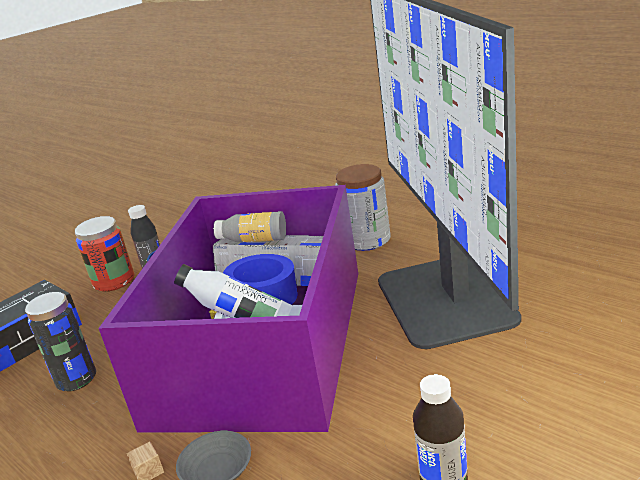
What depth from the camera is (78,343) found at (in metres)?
0.97

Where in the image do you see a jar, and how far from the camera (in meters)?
(366, 205), 1.185 meters

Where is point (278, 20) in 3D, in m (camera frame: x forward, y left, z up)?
(3.729, 0.232, 1.228)

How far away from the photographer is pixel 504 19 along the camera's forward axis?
284.2 centimetres

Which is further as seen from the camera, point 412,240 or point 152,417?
point 412,240

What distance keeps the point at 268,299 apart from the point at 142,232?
0.41m

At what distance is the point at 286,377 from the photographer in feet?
2.63

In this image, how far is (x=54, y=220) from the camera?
1.60 meters

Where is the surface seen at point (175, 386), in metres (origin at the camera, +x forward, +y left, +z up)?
(0.838, 0.182, -0.184)

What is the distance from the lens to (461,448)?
69.4cm

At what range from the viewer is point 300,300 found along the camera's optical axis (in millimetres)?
1111

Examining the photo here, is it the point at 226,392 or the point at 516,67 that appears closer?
the point at 226,392

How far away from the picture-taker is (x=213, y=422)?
85.8 centimetres

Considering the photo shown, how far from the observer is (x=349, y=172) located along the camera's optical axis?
1209mm

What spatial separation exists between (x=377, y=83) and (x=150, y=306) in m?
1.52

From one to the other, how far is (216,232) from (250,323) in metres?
0.34

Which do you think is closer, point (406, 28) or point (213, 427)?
point (213, 427)

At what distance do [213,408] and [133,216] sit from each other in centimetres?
48.4
